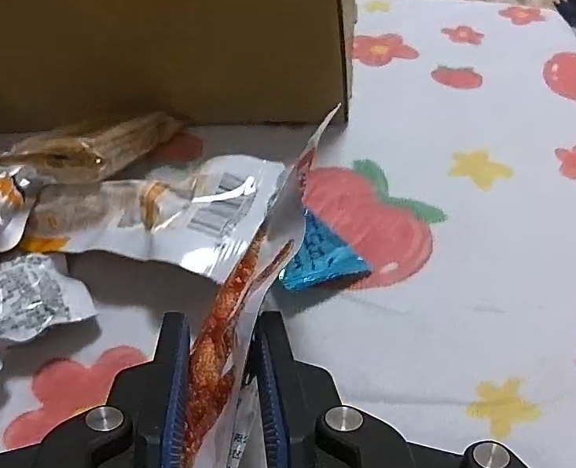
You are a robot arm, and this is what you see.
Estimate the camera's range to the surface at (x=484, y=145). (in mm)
245 mm
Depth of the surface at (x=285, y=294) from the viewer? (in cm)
19.3 cm
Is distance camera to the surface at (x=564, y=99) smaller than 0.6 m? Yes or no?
Yes
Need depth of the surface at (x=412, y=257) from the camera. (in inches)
7.9 in
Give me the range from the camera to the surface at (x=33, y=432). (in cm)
15.4 cm
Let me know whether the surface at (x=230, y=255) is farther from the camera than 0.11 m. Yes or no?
Yes
